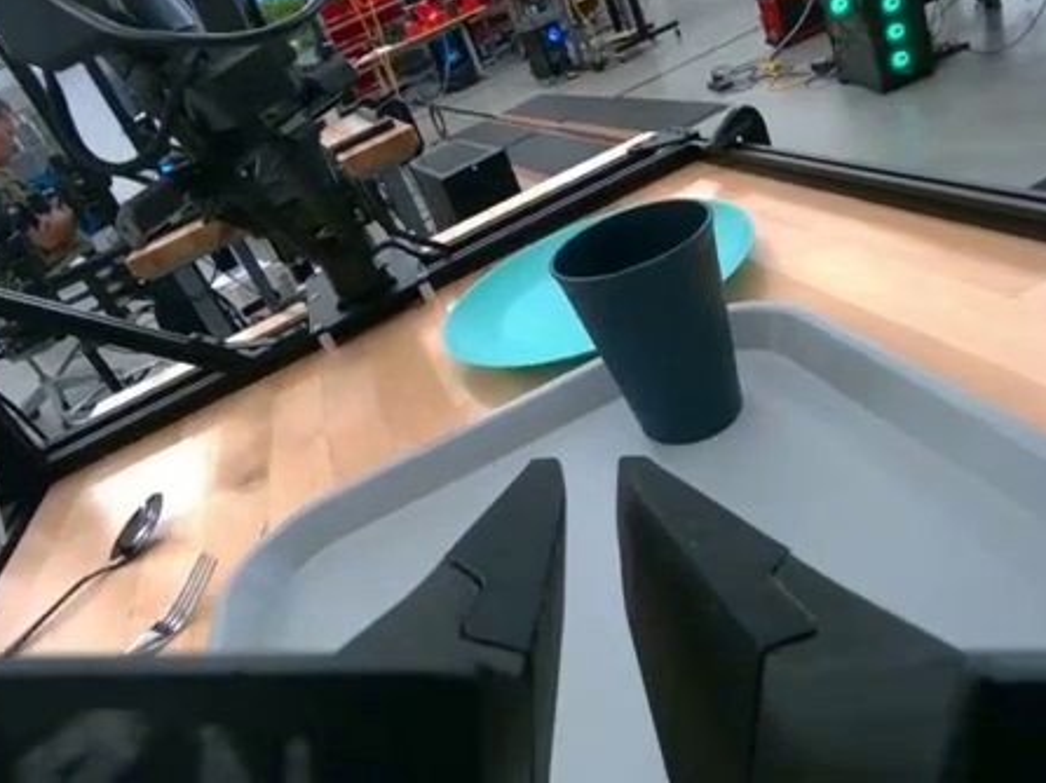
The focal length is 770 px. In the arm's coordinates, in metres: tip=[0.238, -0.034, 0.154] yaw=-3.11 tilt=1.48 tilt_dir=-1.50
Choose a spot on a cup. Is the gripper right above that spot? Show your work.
Cup: at (653, 317)
Spot straight below the gripper: below the picture
Gap right in the picture ~ 0.014 m
Gap up in the picture ~ 0.230 m
Picture right, in the arm's axes = (cos(yaw), sin(yaw)) = (cos(-3.11), sin(-3.11)) = (-1.000, -0.032)
Picture up, in the arm's axes = (-sin(yaw), cos(yaw)) = (0.032, -1.000)
Move = gap right * picture right + gap up * picture up = 0.014 * (-1.000, -0.032) + 0.230 * (0.032, -1.000) = (-0.007, -0.230) m
New position = tip + move = (0.238, -0.034) + (-0.007, -0.230) = (0.231, -0.264) m
Distance to move = sqrt((-0.007)**2 + (-0.230)**2) = 0.230 m
Lined up (within 0.02 m)? 0.230 >= 0.02, so no
